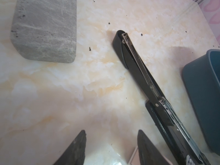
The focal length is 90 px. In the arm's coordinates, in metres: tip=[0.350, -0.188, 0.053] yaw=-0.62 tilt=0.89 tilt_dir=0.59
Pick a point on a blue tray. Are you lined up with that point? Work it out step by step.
Blue tray: at (211, 99)
Going straight down, the gripper lands at: (97, 130)
Gap right in the image ≈ 0.235 m
Gap up in the image ≈ 0.049 m
Image right, in the arm's axes = (cos(yaw), sin(yaw)) = (cos(-0.62), sin(-0.62)) = (0.814, -0.581)
Image up, in the arm's axes = (-sin(yaw), cos(yaw)) = (0.581, 0.814)
Move = gap right * image right + gap up * image up = 0.235 * (0.814, -0.581) + 0.049 * (0.581, 0.814) = (0.220, -0.097) m
New position = tip + move = (0.350, -0.188) + (0.220, -0.097) = (0.570, -0.285) m
Length of the move = sqrt(0.220^2 + (-0.097)^2) = 0.240 m
Lined up (within 0.02 m)? 0.240 >= 0.02, so no
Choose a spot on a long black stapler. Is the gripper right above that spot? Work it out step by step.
Long black stapler: at (139, 68)
Going straight down, the gripper lands at: (97, 130)
Gap right in the image ≈ 0.064 m
Gap up in the image ≈ 0.093 m
Image right, in the arm's axes = (cos(yaw), sin(yaw)) = (cos(-0.62), sin(-0.62)) = (0.814, -0.581)
Image up, in the arm's axes = (-sin(yaw), cos(yaw)) = (0.581, 0.814)
Move = gap right * image right + gap up * image up = 0.064 * (0.814, -0.581) + 0.093 * (0.581, 0.814) = (0.106, 0.039) m
New position = tip + move = (0.350, -0.188) + (0.106, 0.039) = (0.456, -0.149) m
Length of the move = sqrt(0.106^2 + 0.039^2) = 0.113 m
Lined up (within 0.02 m)? 0.113 >= 0.02, so no
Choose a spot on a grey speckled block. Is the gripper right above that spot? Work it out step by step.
Grey speckled block: at (44, 28)
Going straight down, the gripper lands at: (97, 130)
Gap right in the image ≈ -0.081 m
Gap up in the image ≈ 0.109 m
Image right, in the arm's axes = (cos(yaw), sin(yaw)) = (cos(-0.62), sin(-0.62)) = (0.814, -0.581)
Image up, in the arm's axes = (-sin(yaw), cos(yaw)) = (0.581, 0.814)
Move = gap right * image right + gap up * image up = -0.081 * (0.814, -0.581) + 0.109 * (0.581, 0.814) = (-0.003, 0.136) m
New position = tip + move = (0.350, -0.188) + (-0.003, 0.136) = (0.347, -0.052) m
Length of the move = sqrt((-0.003)^2 + 0.136^2) = 0.136 m
Lined up (within 0.02 m)? 0.136 >= 0.02, so no
